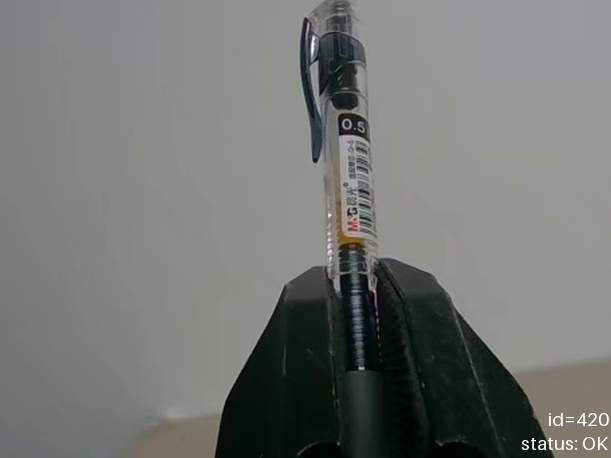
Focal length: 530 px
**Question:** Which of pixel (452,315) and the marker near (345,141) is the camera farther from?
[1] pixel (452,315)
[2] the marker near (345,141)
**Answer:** [2]

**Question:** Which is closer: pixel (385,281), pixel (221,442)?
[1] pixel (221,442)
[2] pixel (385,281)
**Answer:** [1]

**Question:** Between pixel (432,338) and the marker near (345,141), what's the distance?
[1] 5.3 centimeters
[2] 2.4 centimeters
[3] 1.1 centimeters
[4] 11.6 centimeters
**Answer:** [1]

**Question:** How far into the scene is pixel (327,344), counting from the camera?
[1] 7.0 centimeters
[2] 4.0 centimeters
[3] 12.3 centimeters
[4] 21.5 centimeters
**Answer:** [1]

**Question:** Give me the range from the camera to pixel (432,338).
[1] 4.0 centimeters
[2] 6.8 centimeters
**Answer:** [2]

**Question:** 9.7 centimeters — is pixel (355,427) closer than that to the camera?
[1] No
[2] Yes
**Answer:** [2]

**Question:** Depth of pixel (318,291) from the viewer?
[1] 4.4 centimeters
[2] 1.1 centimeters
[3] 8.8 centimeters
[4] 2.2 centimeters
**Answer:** [3]

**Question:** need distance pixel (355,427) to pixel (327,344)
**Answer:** 1.4 centimeters

